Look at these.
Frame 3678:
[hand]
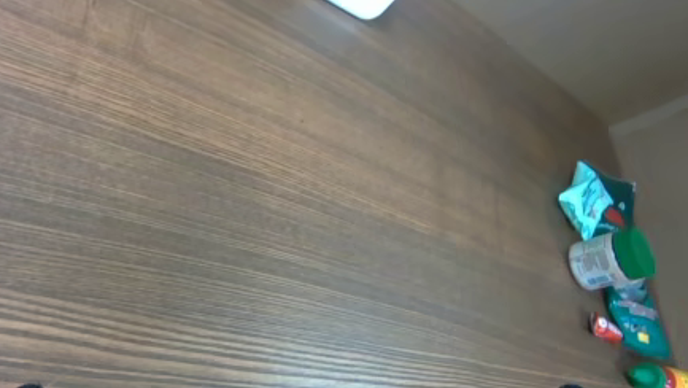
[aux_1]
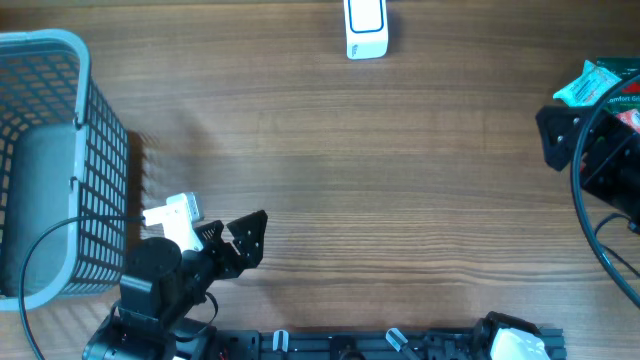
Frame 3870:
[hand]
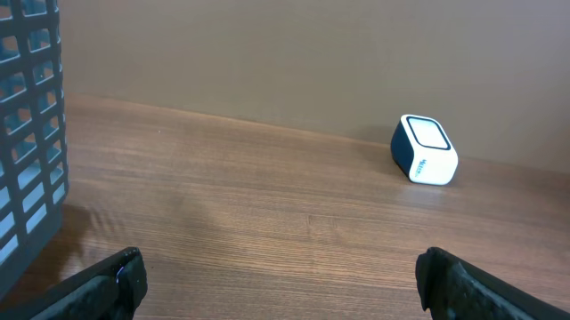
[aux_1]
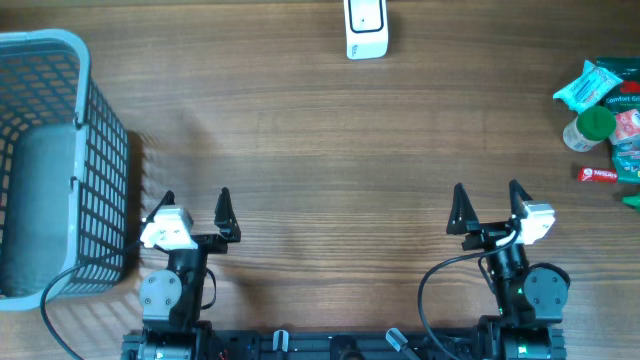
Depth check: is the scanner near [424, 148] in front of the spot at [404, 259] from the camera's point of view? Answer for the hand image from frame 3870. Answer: no
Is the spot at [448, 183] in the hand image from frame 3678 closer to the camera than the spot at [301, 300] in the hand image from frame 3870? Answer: no
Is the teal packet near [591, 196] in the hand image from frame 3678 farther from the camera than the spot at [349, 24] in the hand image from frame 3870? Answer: yes
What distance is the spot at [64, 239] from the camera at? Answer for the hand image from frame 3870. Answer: 0.285 m
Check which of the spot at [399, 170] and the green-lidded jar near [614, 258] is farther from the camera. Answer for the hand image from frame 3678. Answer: the green-lidded jar near [614, 258]
